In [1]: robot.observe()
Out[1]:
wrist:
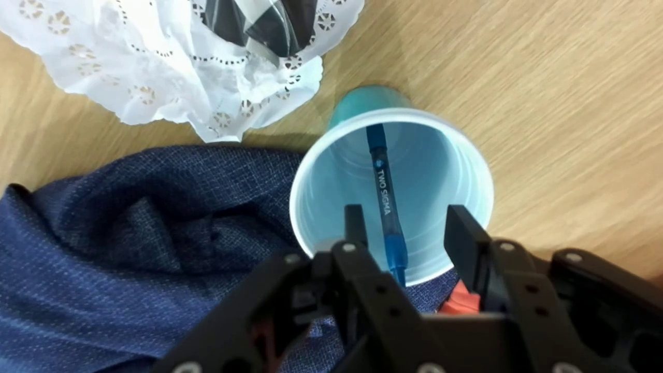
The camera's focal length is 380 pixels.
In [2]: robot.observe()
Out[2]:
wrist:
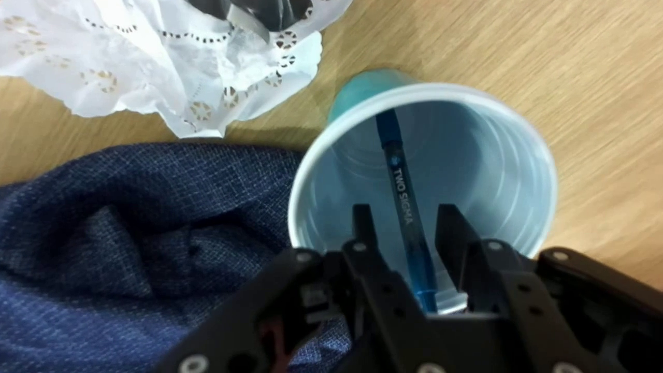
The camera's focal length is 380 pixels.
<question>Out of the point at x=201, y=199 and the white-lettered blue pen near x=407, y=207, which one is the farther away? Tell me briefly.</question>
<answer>That's the point at x=201, y=199.</answer>
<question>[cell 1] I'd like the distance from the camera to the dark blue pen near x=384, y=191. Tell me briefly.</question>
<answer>It's 22.7 centimetres away.</answer>
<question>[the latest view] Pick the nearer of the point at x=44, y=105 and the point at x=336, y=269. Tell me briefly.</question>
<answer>The closer one is the point at x=336, y=269.</answer>
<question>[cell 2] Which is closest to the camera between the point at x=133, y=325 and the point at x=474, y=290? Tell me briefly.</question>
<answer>It looks like the point at x=474, y=290 is nearer.</answer>
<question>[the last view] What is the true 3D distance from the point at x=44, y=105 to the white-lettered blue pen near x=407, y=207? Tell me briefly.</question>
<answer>~22.5 centimetres</answer>
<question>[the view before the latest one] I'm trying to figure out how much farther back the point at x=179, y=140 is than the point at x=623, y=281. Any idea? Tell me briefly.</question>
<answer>Something like 18.7 centimetres.</answer>
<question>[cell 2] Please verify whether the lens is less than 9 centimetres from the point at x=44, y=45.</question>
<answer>No</answer>
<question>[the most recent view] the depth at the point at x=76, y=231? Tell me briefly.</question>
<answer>Looks like 23.0 centimetres.</answer>
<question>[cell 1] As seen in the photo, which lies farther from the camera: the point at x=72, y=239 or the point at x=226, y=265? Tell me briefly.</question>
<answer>That's the point at x=226, y=265.</answer>
